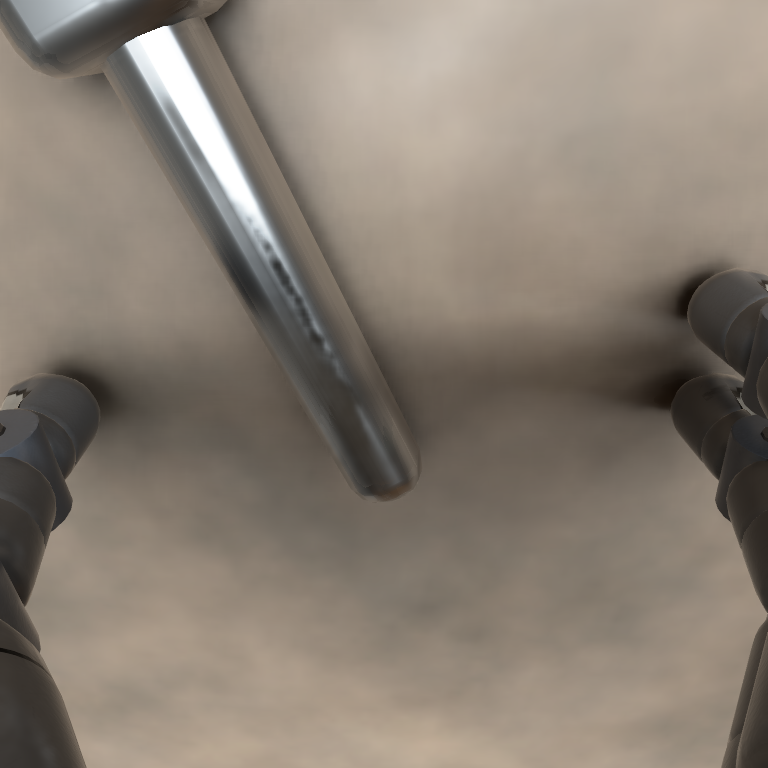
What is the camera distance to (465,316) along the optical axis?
132mm

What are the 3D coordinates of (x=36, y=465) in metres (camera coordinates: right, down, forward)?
(-0.059, 0.014, 0.105)

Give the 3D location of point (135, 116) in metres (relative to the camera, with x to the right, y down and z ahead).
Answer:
(-0.040, -0.043, 0.098)

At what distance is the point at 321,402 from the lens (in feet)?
0.401

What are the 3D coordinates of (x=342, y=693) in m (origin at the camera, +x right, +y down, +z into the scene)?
(-0.013, 0.100, 0.198)

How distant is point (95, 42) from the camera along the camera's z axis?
0.089 m

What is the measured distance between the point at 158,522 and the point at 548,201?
12.4 cm

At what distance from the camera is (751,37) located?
0.106m

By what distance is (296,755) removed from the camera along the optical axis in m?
0.216

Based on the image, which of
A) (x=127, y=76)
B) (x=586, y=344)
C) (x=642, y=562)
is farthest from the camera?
(x=642, y=562)

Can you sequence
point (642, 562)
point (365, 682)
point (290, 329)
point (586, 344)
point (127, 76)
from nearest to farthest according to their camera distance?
point (127, 76), point (290, 329), point (586, 344), point (642, 562), point (365, 682)

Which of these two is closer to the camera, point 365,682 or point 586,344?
point 586,344

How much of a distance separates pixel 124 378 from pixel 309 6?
0.086 m

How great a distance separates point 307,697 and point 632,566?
11.1 centimetres

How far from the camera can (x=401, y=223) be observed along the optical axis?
122mm

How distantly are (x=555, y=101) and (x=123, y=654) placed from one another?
19.1cm

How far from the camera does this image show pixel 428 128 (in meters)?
0.113

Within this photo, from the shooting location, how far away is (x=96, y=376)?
0.140m

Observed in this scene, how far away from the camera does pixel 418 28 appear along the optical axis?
105mm

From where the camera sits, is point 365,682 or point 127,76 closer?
point 127,76

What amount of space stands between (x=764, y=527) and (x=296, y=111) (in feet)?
0.342

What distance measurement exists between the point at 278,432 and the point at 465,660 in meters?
0.099

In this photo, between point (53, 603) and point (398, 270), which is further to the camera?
point (53, 603)
